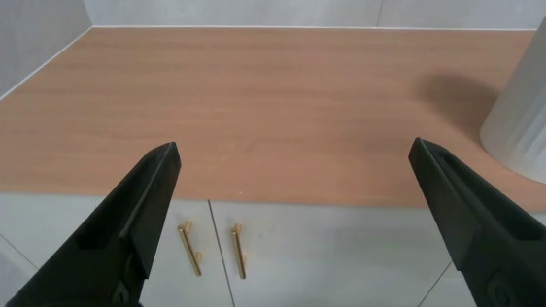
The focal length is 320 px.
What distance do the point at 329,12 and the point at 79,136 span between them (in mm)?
676

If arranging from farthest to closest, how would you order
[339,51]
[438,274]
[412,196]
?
[339,51]
[438,274]
[412,196]

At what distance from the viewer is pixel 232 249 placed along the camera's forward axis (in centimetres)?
54.7

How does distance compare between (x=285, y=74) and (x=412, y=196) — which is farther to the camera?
(x=285, y=74)

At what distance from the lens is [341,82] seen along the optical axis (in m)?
0.659

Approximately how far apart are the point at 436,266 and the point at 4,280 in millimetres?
850

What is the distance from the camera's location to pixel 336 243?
516 millimetres

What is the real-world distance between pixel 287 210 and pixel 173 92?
344 millimetres

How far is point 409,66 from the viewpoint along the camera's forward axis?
72.3cm

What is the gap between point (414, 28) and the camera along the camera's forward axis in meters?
0.878

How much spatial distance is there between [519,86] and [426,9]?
1.690 feet

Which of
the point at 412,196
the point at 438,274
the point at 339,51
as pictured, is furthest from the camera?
the point at 339,51

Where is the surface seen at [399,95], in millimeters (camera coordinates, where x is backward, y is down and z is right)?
(-620, -112, 247)

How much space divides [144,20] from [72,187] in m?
0.619

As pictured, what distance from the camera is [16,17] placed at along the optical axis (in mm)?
655

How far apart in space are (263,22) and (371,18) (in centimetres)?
29.2

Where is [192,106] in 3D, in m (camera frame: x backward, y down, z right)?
(-0.586, -0.086, -0.148)

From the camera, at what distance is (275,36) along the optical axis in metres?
0.850

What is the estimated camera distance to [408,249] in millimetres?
523

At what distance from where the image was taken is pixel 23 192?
449mm

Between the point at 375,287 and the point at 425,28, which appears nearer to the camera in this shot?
the point at 375,287

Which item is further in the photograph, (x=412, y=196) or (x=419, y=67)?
(x=419, y=67)

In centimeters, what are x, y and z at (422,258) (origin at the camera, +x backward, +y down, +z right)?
(-54.7, 18.6, 26.3)
